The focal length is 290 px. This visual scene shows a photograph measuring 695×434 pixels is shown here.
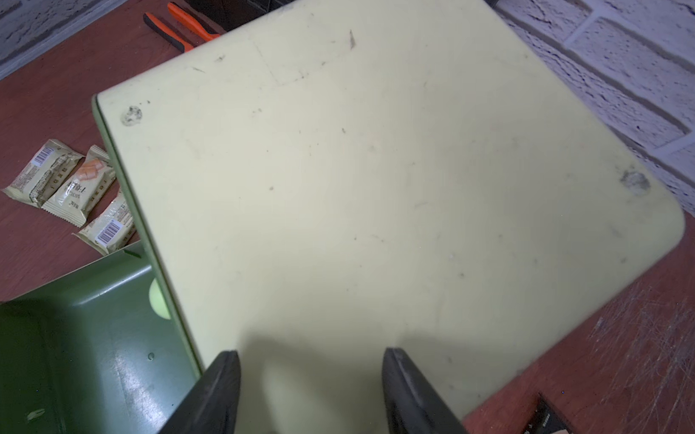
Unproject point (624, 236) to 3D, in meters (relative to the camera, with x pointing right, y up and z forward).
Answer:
(0.108, -0.007, 0.127)

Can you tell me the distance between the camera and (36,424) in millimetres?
222

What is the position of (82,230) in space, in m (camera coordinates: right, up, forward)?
(-0.303, -0.014, 0.292)

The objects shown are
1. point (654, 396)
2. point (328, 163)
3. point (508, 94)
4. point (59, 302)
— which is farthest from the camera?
point (654, 396)

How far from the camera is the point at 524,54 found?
15.1 centimetres

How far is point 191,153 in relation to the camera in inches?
4.55

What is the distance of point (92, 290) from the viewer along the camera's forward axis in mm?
282

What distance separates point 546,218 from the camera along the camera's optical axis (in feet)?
0.414

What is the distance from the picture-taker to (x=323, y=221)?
0.115 metres

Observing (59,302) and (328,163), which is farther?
(59,302)

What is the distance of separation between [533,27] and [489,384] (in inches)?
17.44

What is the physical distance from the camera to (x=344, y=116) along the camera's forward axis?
0.130 m

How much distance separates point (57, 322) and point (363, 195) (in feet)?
1.192

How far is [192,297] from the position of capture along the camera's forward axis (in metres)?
0.101

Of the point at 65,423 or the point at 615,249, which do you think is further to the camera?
the point at 65,423

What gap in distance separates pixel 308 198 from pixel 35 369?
33.3 centimetres

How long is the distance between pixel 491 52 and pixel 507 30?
1.7cm

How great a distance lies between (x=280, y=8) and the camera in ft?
0.471

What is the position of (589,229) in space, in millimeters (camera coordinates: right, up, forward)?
(95, -4, 127)

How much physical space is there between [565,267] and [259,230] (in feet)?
0.392

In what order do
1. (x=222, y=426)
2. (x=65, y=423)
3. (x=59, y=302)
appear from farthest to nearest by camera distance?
1. (x=59, y=302)
2. (x=65, y=423)
3. (x=222, y=426)

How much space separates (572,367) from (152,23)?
68.1cm

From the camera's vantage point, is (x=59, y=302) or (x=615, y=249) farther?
(x=59, y=302)
